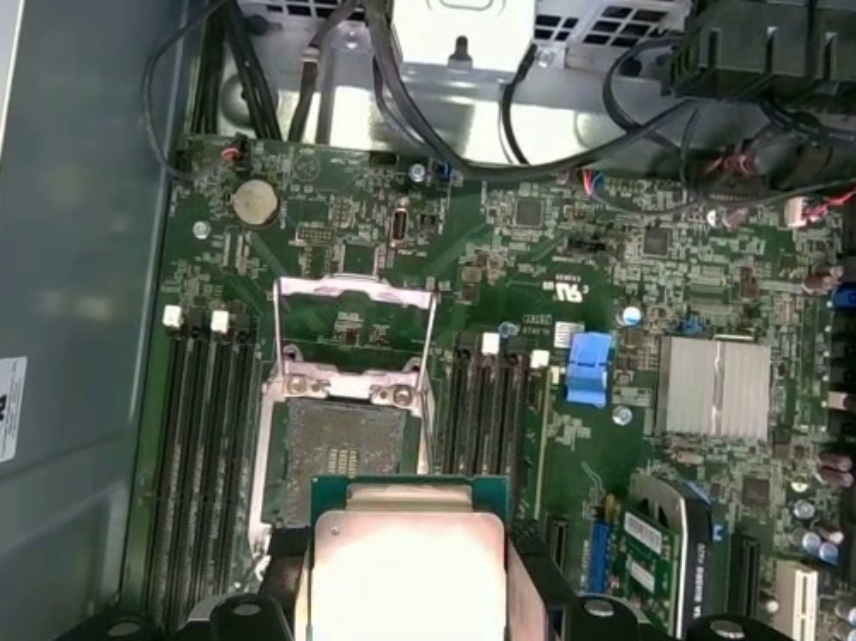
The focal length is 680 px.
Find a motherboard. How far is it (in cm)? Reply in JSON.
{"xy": [621, 359], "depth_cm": 30.0}
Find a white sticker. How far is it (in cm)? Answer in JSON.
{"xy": [2, 431], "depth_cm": 19.0}
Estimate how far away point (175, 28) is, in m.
0.299
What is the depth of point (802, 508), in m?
0.293
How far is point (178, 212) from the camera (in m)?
0.307
